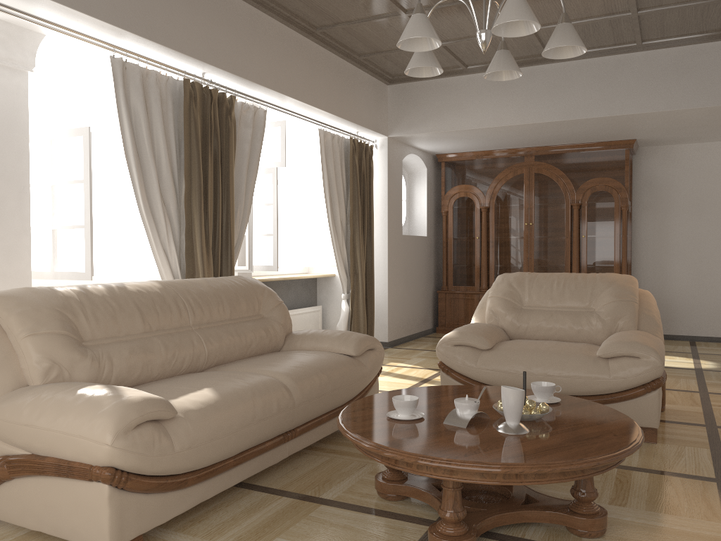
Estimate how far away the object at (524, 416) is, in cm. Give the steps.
Endpoints: (493, 408), (552, 410)
Real size ≈ 23.2 cm
Apparent size = sqrt((552 - 493)^2 + (410 - 408)^2) = 59 px
Focal length ≈ 620 px
Depth = focal length * real size / apparent size = 620 * 23.2 / 59 = 243.8 cm
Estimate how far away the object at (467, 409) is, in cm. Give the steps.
Endpoints: (484, 387), (465, 427)
Real size ≈ 17.4 cm
Apparent size = sqrt((484 - 465)^2 + (427 - 387)^2) = 44 px
Depth = focal length * real size / apparent size = 620 * 17.4 / 44 = 245.2 cm
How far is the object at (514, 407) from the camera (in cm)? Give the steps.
Endpoints: (516, 387), (511, 434)
Real size ≈ 17.4 cm
Apparent size = sqrt((516 - 511)^2 + (434 - 387)^2) = 47 px
Depth = focal length * real size / apparent size = 620 * 17.4 / 47 = 229.5 cm
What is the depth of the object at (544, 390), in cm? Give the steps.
Endpoints: (531, 389), (561, 389)
Real size ≈ 12.9 cm
Apparent size = 561 - 531 = 30 px
Depth = focal length * real size / apparent size = 620 * 12.9 / 30 = 266.6 cm
